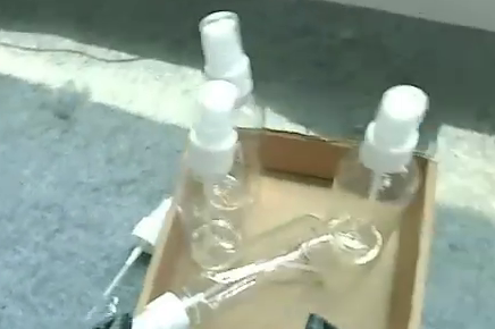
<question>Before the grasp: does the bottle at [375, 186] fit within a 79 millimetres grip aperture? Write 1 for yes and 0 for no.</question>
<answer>1</answer>
